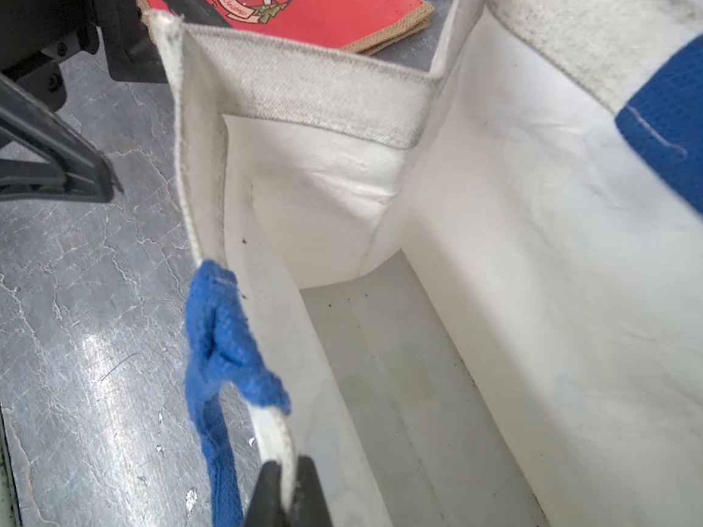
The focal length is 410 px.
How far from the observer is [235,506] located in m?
0.146

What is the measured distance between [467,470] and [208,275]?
0.854 ft

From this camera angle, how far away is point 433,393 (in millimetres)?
311

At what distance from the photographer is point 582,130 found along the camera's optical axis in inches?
6.15

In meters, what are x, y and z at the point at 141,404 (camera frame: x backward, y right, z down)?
(-0.286, -0.157, 0.098)

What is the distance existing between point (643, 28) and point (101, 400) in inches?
13.69

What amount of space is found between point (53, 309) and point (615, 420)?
14.80 inches

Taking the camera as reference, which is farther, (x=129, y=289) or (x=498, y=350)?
(x=129, y=289)

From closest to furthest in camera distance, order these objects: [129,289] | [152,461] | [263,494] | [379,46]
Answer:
[263,494] → [152,461] → [129,289] → [379,46]

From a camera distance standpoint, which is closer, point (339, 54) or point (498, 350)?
point (339, 54)

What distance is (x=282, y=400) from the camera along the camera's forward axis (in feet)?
0.297

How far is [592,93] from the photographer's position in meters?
0.147

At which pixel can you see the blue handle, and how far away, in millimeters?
(225, 344), 93 millimeters

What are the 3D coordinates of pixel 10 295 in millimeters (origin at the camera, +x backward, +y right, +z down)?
(-302, -287, 25)

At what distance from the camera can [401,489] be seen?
0.287 m

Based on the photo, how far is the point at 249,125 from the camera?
144 mm

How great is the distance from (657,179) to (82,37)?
0.711 ft

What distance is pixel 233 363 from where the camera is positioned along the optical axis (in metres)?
0.092
